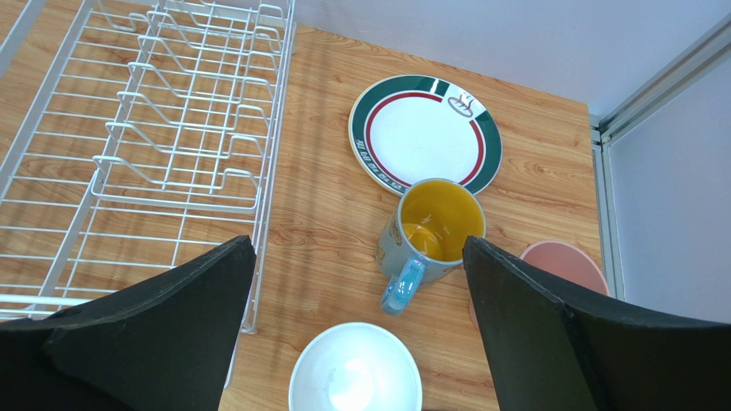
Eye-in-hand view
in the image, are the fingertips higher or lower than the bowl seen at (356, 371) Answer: higher
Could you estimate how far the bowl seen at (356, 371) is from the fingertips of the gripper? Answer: 26.6 cm
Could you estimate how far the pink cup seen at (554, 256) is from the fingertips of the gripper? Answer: 26.9 cm
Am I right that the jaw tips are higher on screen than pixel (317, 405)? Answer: yes
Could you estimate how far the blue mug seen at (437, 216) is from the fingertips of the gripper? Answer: 27.4 cm
